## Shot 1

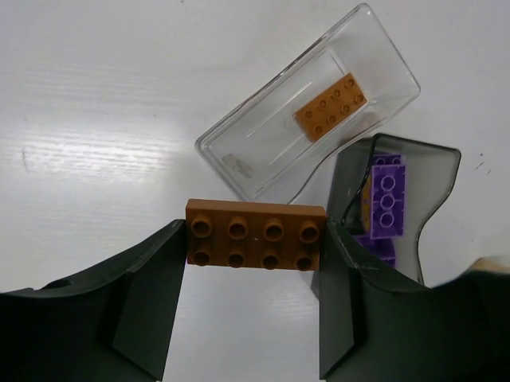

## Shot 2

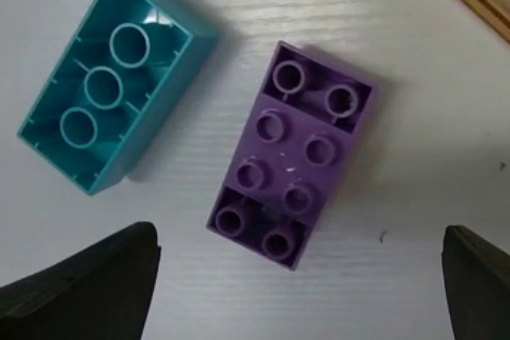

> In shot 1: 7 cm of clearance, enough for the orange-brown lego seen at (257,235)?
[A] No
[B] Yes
[B]
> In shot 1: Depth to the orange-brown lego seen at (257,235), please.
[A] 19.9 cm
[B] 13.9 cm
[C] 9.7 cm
[B]
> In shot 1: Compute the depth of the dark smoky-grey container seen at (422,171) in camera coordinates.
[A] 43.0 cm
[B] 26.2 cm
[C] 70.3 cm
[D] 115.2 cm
[B]
